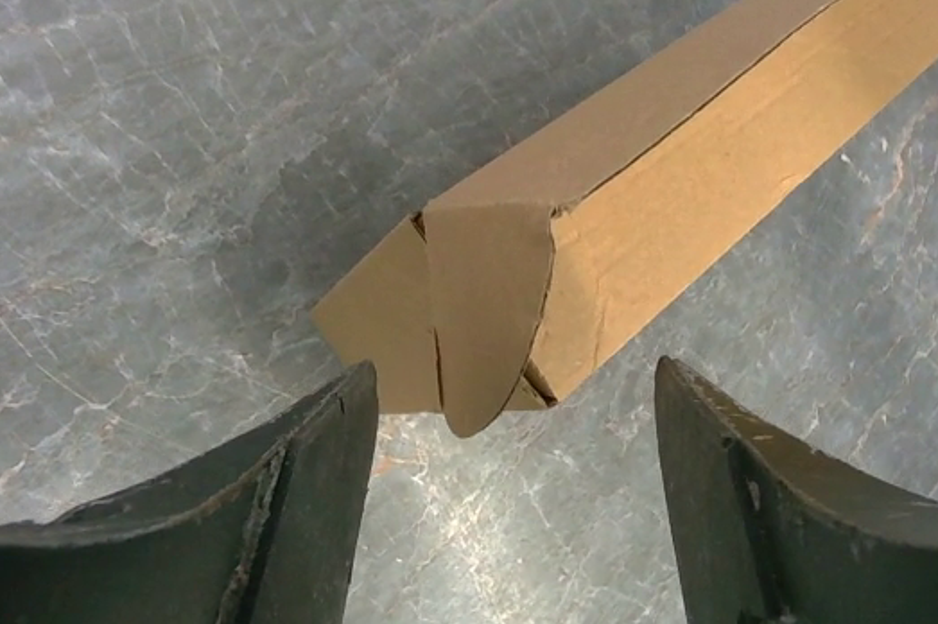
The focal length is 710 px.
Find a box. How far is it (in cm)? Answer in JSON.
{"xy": [506, 291], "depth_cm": 14.8}
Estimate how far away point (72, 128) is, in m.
0.306
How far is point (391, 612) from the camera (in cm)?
32.8
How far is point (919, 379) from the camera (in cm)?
50.4
